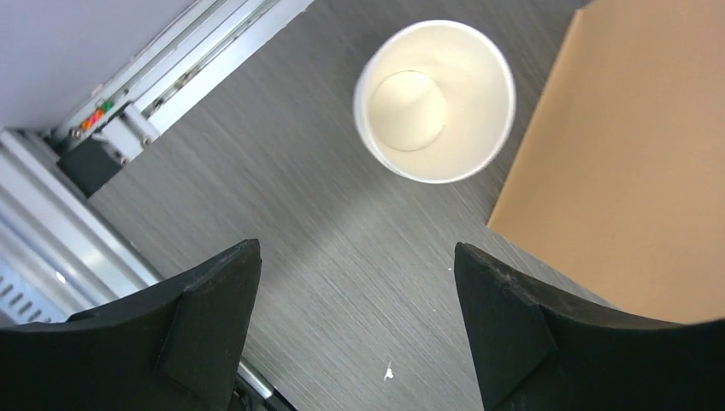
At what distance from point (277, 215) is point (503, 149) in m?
0.222

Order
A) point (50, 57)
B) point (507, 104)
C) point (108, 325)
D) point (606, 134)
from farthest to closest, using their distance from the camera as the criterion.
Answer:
1. point (50, 57)
2. point (606, 134)
3. point (507, 104)
4. point (108, 325)

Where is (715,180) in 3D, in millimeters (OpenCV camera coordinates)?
(152, -12, 158)

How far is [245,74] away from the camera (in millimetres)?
324

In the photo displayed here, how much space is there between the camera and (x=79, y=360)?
0.179ft

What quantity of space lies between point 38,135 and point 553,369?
447 millimetres

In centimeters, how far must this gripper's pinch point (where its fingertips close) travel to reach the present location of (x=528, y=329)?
7.8

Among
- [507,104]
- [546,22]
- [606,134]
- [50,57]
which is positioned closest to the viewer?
[507,104]

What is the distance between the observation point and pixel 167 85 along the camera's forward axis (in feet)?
1.080

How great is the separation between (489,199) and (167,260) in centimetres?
31.4

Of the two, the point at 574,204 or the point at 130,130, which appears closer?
the point at 574,204

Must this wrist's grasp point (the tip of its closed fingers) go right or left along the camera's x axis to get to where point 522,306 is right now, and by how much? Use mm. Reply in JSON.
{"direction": "right", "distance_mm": 40}

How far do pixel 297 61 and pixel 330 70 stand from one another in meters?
0.029

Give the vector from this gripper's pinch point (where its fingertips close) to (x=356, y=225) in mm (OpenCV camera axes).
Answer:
(-3, -1, 204)

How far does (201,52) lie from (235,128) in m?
0.072

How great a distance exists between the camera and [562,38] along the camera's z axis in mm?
331

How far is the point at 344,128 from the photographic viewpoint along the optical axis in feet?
1.103

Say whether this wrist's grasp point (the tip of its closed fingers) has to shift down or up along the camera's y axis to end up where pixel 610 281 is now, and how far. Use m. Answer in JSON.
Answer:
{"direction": "down", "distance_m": 0.021}

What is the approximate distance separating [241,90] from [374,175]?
14.1 centimetres

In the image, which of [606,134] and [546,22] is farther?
[546,22]

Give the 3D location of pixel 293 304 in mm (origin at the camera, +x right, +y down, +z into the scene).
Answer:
(-68, 95, 364)

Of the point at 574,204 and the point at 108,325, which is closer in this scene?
the point at 108,325

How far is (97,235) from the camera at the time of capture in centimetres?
33.8

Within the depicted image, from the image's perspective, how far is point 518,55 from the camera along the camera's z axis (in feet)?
1.090

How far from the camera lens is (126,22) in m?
0.300

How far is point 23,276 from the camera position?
1.118ft

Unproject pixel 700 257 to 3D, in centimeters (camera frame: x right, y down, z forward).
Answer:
(14.2, 2.1, 15.3)
